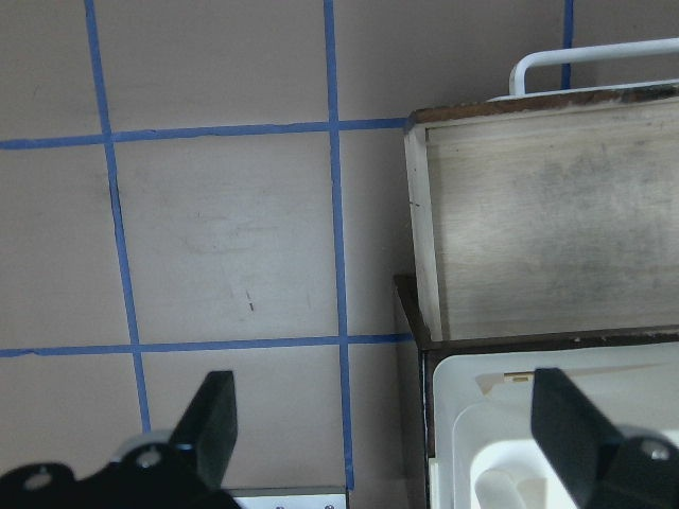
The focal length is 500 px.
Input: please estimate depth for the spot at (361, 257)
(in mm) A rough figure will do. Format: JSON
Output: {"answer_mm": 545}
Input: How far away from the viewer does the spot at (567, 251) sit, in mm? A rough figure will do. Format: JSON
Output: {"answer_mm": 412}
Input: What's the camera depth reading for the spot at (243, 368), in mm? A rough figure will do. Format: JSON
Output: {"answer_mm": 572}
